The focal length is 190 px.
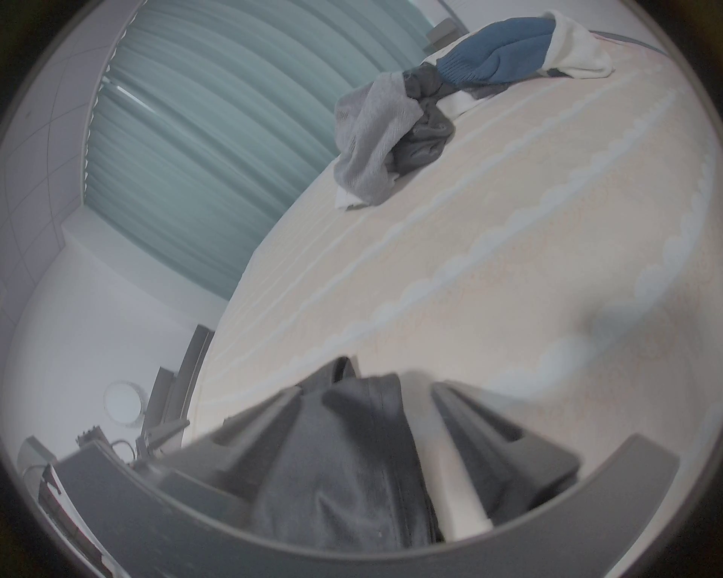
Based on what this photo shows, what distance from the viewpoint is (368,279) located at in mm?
174

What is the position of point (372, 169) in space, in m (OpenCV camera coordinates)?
(0.012, -0.134, 0.195)

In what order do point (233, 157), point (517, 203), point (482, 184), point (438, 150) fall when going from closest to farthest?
point (517, 203) → point (482, 184) → point (438, 150) → point (233, 157)

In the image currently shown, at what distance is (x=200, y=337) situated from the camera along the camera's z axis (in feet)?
6.081

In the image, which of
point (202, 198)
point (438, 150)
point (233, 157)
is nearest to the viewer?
point (438, 150)

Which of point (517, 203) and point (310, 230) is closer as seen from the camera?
point (517, 203)

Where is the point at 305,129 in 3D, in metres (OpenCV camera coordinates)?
(-0.369, -1.070, 1.045)

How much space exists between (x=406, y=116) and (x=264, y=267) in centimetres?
60.2

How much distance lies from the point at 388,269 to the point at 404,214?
0.067m

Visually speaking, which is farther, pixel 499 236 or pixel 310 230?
pixel 310 230

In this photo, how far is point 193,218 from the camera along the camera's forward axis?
4.528 feet

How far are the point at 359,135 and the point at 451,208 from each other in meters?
0.138

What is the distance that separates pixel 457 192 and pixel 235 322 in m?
0.672

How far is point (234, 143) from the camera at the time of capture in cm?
103.3

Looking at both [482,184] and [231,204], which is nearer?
[482,184]

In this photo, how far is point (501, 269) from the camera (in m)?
0.094

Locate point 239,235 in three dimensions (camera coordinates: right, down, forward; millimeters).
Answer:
(-1131, -505, 1600)

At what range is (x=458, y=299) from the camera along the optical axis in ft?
0.344

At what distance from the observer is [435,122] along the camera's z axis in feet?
0.640

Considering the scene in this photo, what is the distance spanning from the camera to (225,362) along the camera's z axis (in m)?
0.434

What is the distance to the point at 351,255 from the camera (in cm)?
21.9

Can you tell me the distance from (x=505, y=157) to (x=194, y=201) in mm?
2044
